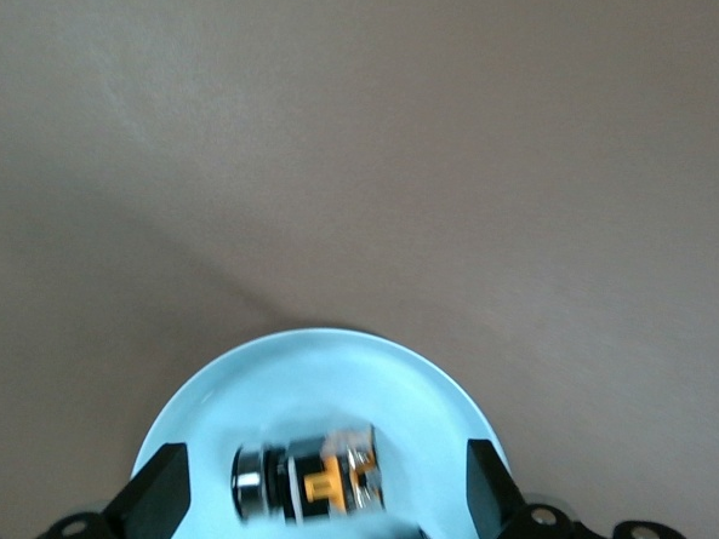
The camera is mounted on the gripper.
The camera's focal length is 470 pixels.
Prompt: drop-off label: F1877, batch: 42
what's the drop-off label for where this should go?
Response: the drop-off label is F1877.

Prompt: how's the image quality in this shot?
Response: dim and a bit blurry

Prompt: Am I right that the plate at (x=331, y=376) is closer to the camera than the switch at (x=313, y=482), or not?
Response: nope

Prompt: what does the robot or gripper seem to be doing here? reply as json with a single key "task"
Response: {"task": "picking up or placing a small part on a dish"}

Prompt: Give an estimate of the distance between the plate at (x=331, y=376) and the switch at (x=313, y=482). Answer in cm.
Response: It's about 5.3 cm.

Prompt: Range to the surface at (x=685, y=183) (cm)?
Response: That's 24.4 cm.

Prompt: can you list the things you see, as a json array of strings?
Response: ["light blue plate", "small black and orange part with clear bits", "two black gripper fingers", "plain greyish-brown surface"]

